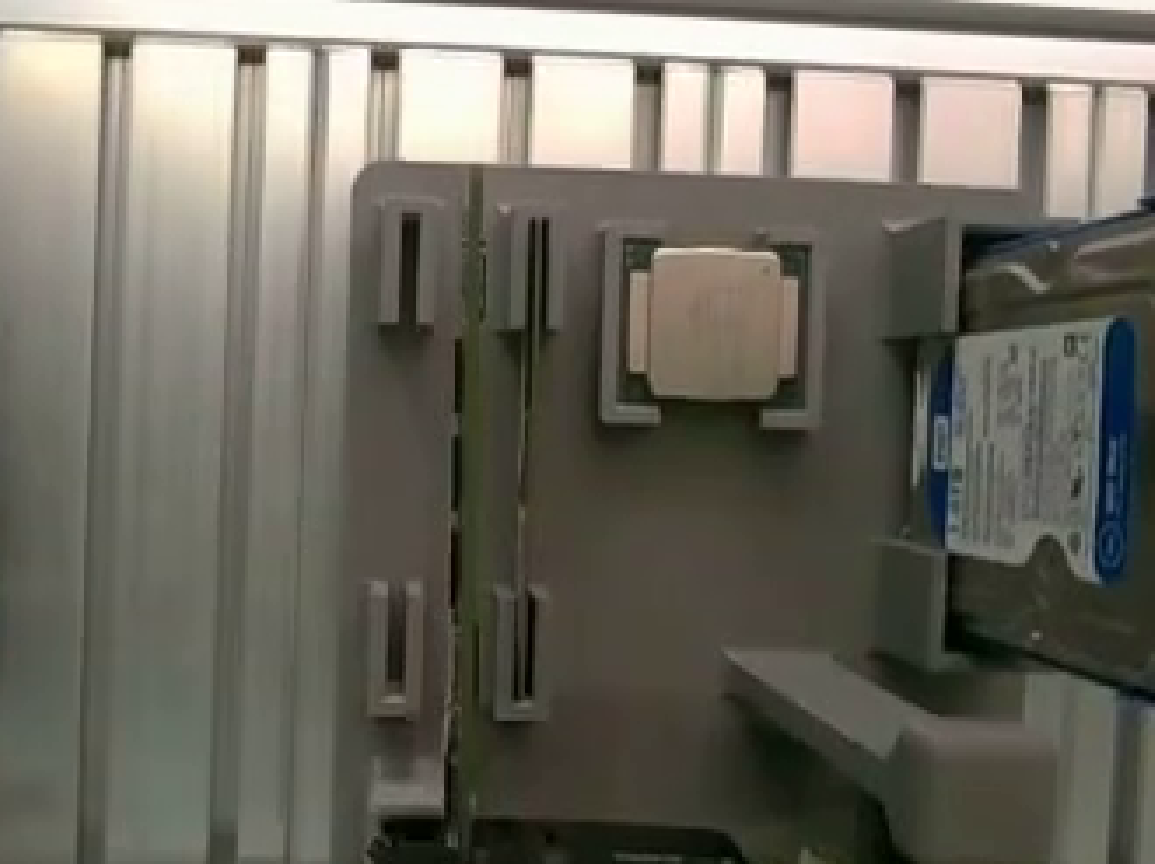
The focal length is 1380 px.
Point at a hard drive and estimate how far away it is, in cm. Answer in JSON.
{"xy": [1125, 407], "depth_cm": 29.9}
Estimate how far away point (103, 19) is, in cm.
40.7
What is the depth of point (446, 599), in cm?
40.7
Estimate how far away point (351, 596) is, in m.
0.408
